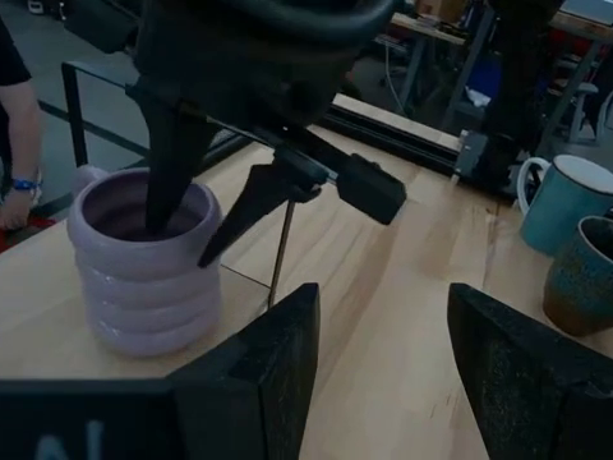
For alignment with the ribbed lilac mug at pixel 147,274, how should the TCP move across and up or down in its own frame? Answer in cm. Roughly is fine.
Left: 12 centimetres; down: 4 centimetres
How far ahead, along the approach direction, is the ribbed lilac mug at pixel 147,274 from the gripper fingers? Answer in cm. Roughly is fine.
11 centimetres
